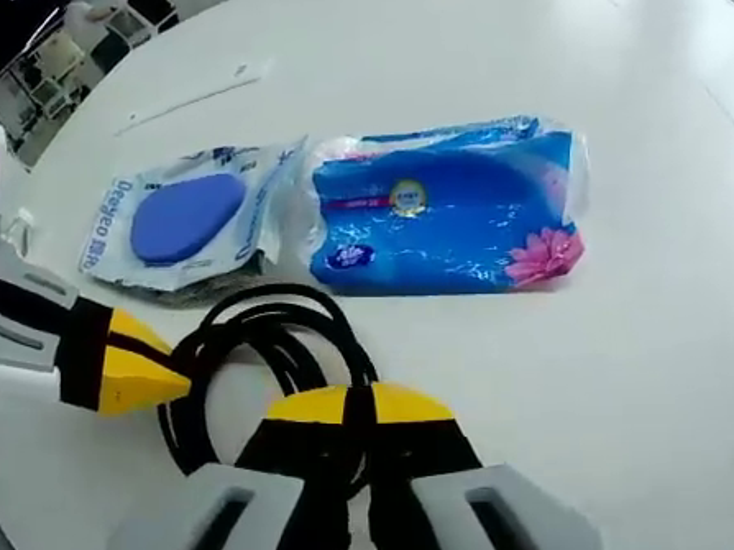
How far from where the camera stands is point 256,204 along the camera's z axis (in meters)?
0.18

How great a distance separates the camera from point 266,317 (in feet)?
0.54

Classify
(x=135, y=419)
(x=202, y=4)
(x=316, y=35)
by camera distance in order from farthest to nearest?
(x=202, y=4), (x=316, y=35), (x=135, y=419)

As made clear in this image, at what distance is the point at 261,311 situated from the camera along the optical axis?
0.17 metres

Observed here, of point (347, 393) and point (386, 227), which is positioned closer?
point (347, 393)

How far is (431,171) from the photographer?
164mm

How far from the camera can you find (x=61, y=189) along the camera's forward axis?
1.189 ft

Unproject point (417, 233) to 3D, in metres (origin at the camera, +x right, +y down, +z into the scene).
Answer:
(0.024, -0.019, 0.164)

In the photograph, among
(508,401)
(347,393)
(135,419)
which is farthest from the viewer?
(135,419)

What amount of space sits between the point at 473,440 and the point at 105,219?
31.3 centimetres

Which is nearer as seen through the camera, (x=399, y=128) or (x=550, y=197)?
(x=550, y=197)

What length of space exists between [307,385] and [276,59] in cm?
35.2

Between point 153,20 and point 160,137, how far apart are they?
2753 mm

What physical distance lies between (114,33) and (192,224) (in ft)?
11.71

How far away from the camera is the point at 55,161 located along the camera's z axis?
0.46 m

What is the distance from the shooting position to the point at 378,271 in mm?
159

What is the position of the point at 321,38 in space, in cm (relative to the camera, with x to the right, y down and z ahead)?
(-5.1, -27.2, 33.2)

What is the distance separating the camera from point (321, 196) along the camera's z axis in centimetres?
16.7

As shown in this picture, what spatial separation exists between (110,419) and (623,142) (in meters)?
0.38

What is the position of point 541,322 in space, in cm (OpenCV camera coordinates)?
(7.7, 2.3, 14.0)

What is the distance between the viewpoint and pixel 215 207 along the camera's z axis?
20.9 centimetres

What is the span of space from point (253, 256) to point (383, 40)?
0.27 meters

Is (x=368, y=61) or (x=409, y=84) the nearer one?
(x=409, y=84)
